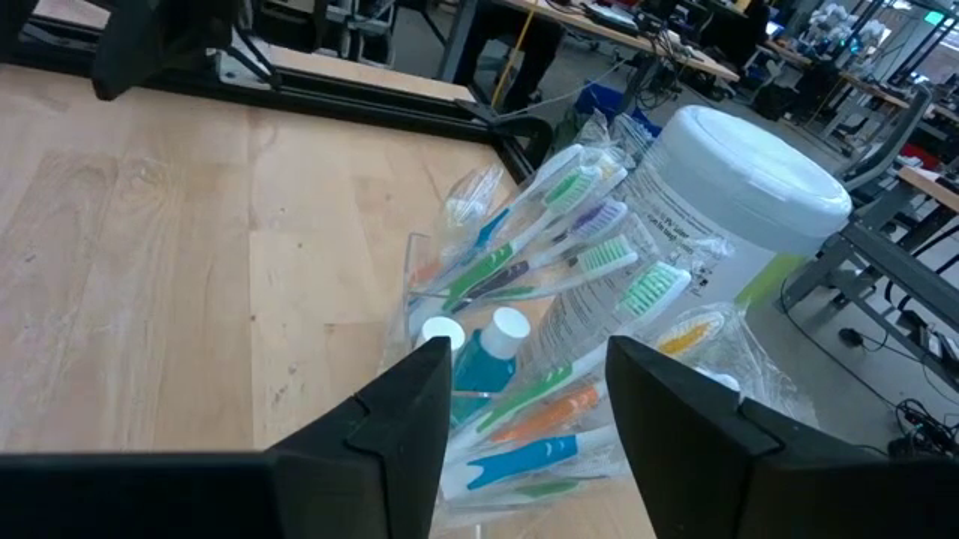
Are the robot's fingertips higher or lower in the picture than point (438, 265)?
lower

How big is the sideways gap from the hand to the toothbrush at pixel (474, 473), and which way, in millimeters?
left 14 mm

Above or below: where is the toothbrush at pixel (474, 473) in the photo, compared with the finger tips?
below

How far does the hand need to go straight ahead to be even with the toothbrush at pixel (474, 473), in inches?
2.7 in

